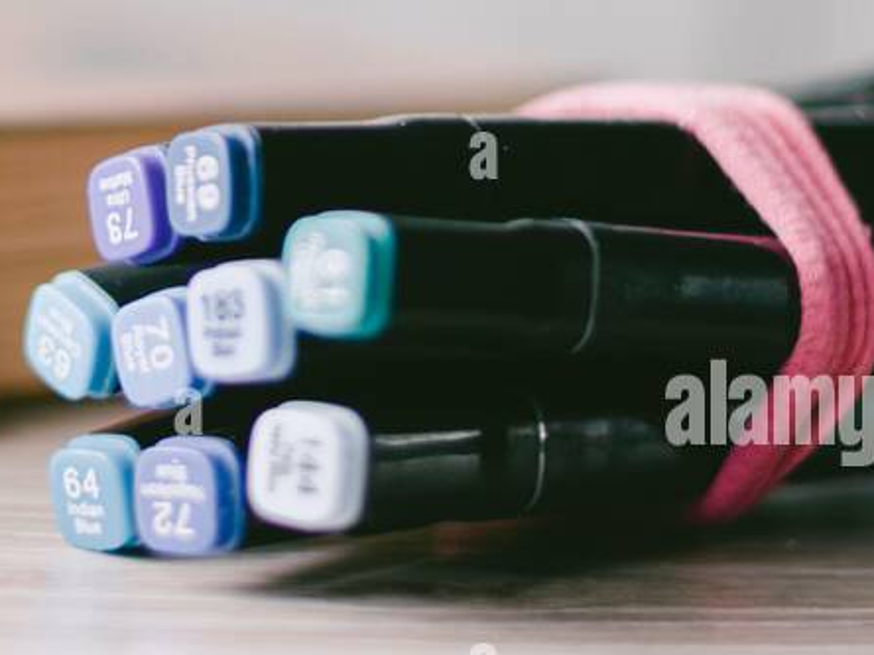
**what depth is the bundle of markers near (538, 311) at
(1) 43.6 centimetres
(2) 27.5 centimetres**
1

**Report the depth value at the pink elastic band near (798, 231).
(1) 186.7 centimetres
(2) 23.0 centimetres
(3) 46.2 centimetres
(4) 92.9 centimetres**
3

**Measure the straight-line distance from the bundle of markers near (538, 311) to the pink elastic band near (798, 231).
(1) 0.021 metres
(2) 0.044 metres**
2

